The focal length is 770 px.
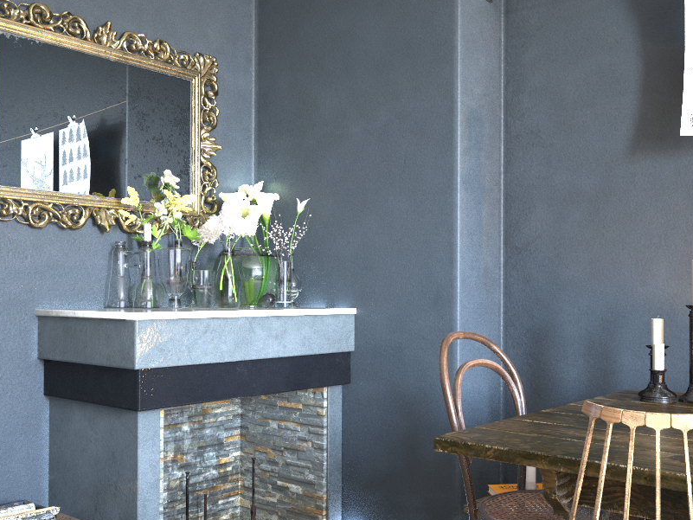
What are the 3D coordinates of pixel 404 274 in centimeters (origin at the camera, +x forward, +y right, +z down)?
(289, 22, 6)

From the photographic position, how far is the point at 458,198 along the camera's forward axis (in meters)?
2.74

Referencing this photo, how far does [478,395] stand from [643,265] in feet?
2.46

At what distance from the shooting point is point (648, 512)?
5.08 ft

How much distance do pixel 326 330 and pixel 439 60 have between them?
109 cm

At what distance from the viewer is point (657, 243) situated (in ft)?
8.36

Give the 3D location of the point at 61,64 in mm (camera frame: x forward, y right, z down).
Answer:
(2805, -1010, -693)

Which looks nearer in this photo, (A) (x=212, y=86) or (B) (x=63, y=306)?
(B) (x=63, y=306)

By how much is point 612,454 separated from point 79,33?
234cm

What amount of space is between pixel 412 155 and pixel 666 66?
0.93 meters

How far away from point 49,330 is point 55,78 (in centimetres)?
89

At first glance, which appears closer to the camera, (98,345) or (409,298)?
(98,345)

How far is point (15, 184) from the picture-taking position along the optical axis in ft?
8.74

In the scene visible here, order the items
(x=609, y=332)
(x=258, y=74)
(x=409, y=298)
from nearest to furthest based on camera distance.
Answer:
(x=609, y=332) → (x=409, y=298) → (x=258, y=74)

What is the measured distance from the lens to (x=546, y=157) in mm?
2841

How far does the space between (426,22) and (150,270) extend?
4.48ft

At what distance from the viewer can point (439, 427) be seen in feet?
9.05

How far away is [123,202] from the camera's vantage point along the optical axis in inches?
113

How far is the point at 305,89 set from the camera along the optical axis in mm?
3279

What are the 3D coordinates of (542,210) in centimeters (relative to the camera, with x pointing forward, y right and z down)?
(284, 73, -18)

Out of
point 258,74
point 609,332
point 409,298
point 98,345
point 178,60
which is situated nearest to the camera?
point 98,345

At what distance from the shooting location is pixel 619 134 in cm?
265
